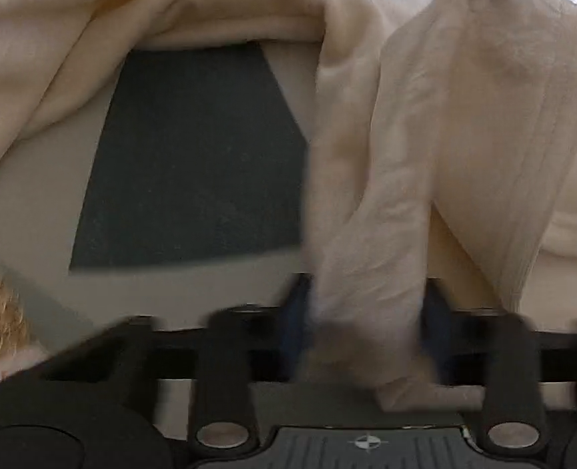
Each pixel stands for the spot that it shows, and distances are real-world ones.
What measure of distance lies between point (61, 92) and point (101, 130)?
1.05 inches

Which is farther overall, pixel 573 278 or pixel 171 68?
pixel 171 68

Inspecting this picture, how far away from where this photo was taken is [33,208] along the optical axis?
0.181 m

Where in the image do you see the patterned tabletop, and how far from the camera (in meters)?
[205, 145], 0.196 meters

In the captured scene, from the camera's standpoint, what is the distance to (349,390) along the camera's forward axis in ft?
0.514

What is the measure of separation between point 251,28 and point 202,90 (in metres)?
0.037

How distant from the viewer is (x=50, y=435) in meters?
0.063

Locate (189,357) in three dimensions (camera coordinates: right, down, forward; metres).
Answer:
(-0.019, 0.023, 0.092)

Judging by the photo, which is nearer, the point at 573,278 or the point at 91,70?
the point at 573,278

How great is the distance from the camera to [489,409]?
6.6 centimetres

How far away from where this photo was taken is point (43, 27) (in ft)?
0.592

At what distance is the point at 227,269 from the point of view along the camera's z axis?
17.6cm

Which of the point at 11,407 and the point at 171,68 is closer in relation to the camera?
the point at 11,407

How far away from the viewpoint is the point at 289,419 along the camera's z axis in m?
0.153

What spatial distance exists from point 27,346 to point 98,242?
0.048 m

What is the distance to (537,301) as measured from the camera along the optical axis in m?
0.157

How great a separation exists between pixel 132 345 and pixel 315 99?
0.137 meters

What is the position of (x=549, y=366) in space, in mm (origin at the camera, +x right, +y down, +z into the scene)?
(48, 26, 83)
